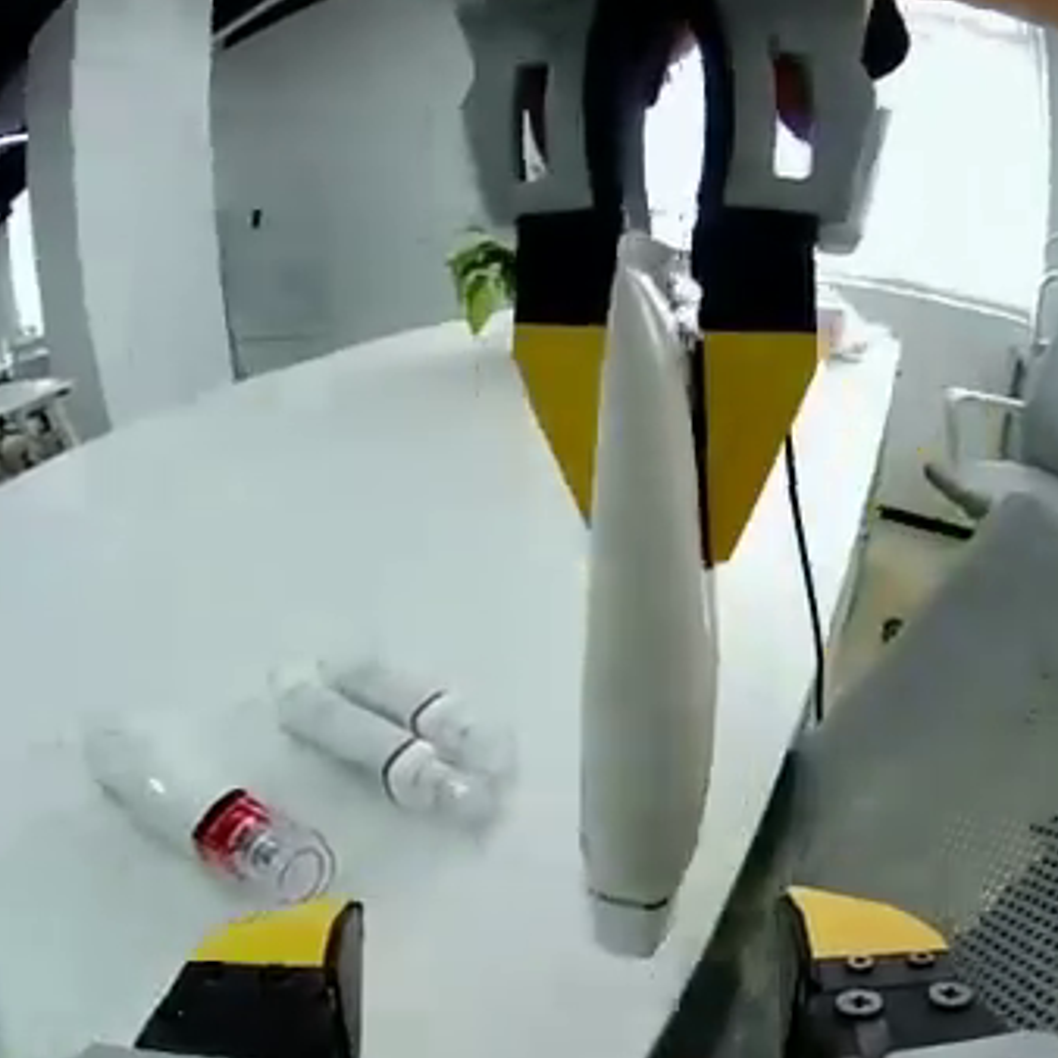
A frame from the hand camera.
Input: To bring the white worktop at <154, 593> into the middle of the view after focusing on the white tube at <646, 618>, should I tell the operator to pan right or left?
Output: Left.
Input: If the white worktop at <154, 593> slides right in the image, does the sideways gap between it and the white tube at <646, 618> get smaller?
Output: Yes.
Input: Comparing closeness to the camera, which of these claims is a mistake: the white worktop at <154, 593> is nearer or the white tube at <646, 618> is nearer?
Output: The white worktop is nearer.
